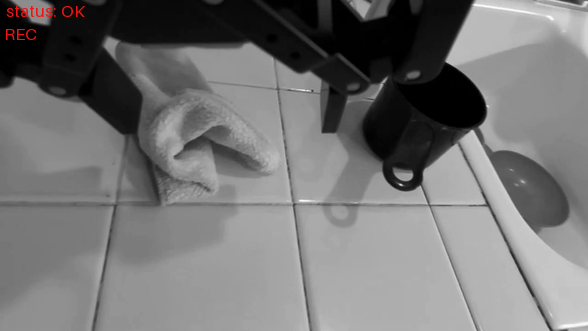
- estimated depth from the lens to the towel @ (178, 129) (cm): 20.9
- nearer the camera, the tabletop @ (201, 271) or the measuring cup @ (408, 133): tabletop
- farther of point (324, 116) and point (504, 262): point (504, 262)
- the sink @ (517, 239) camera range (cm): 26.9
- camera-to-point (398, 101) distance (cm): 25.3
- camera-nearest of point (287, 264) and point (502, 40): point (287, 264)
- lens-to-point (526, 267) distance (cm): 25.6
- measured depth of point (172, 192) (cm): 21.4
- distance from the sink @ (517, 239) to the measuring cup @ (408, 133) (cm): 12.6
